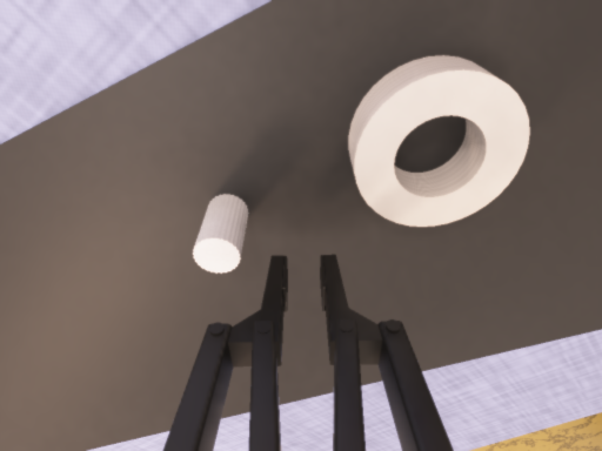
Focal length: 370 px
1. Could you estimate how far the cap at pixel (221,234) is from the camera? No need to be exact.
About 14 cm.
2. In this image, which is closer: the surface at (543,53) or the surface at (477,323)?
The surface at (543,53).
3. Camera distance of the surface at (549,107)? No need to be exact.
About 14 cm.
4. Let me know the depth of the surface at (145,149). No need to be exact.
About 15 cm.
5. What's the range from the camera to the surface at (81,7)? No need to be exact.
About 12 cm.
6. I'd like to know the distance between the cap at pixel (221,234) and the surface at (546,421). No need to be exact.
About 31 cm.
7. Please report the distance between the lens and the surface at (365,49). No need to be exact.
About 13 cm.
